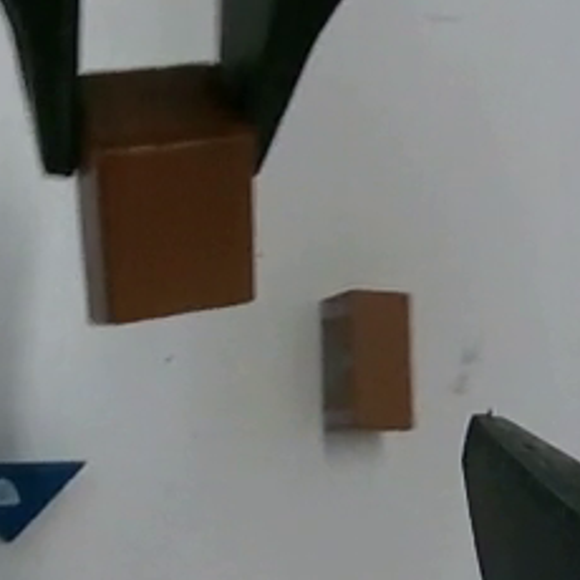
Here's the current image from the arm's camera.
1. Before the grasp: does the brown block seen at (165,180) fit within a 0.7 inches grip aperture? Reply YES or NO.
NO
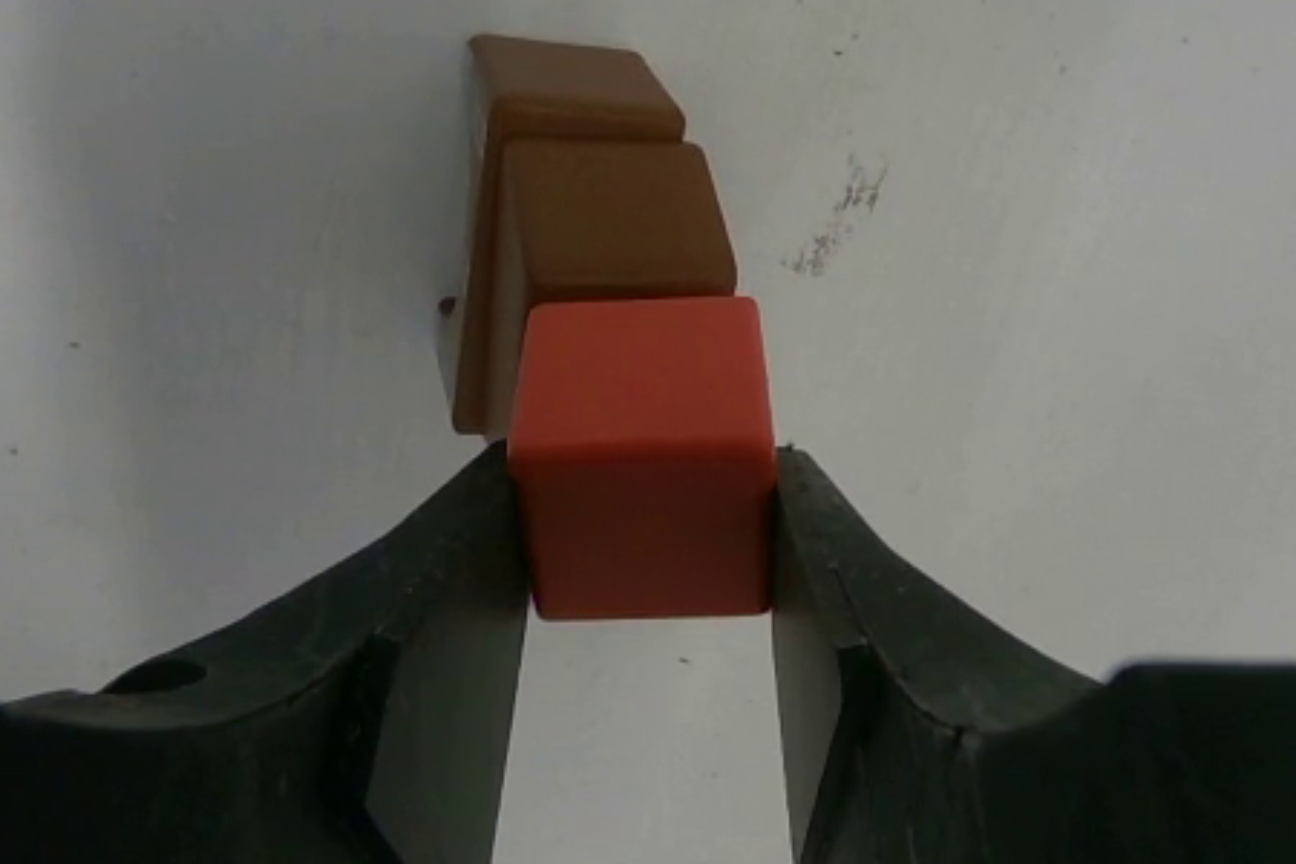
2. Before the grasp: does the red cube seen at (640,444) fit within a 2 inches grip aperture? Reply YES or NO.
YES
